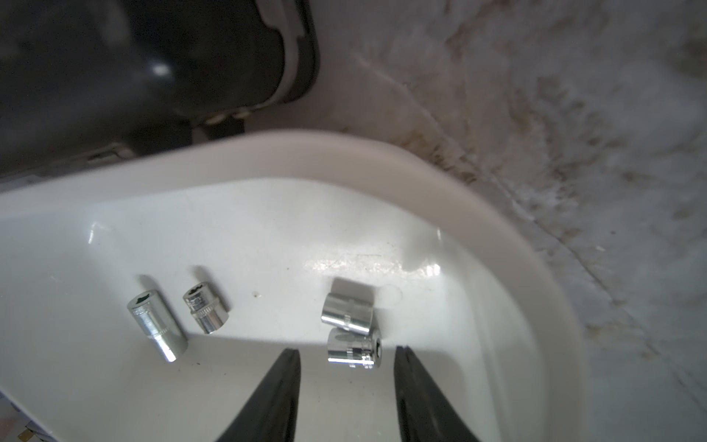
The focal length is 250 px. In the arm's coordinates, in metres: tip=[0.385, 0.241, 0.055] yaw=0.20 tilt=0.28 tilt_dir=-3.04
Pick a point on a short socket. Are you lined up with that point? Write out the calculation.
Short socket: at (210, 314)
Where the gripper would land: (368, 297)
Error right in the picture: about -0.091 m
Error up in the picture: about -0.023 m
Picture right, in the arm's axes = (cos(yaw), sin(yaw)) = (cos(0.20), sin(0.20)) = (0.980, 0.199)
Picture up, in the arm's axes = (-sin(yaw), cos(yaw)) = (-0.199, 0.980)
Move = error right * picture right + error up * picture up = -0.091 * (0.980, 0.199) + (-0.023) * (-0.199, 0.980) = (-0.085, -0.041) m
Target = tip + move = (0.385, 0.241) + (-0.085, -0.041) = (0.300, 0.200) m
Length of the move = sqrt((-0.085)^2 + (-0.041)^2) = 0.094 m
Lined up (within 0.02 m)? 0.094 >= 0.02, so no
